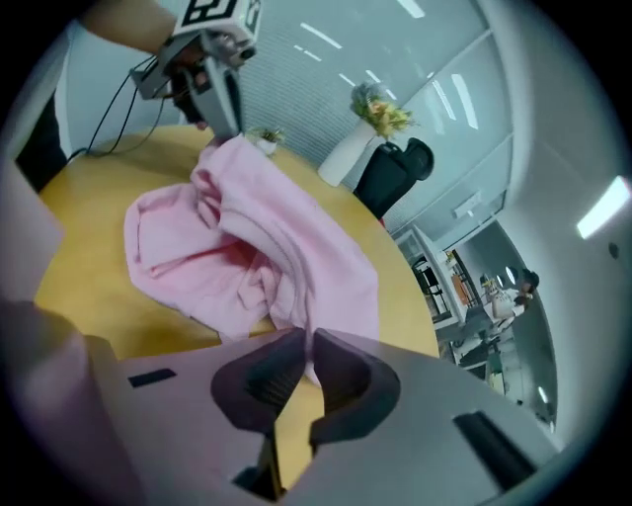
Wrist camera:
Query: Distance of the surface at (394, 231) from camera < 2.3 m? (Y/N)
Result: Y
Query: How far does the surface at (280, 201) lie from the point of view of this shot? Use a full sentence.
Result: The distance between the lens and the surface at (280, 201) is 0.132 m.
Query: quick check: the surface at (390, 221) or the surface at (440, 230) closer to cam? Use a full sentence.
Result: Of the surface at (390, 221) and the surface at (440, 230), the lower depth value goes to the surface at (390, 221).
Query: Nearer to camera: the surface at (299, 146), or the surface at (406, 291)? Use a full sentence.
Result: Of the two, the surface at (299, 146) and the surface at (406, 291), the one nearest the camera is the surface at (406, 291).
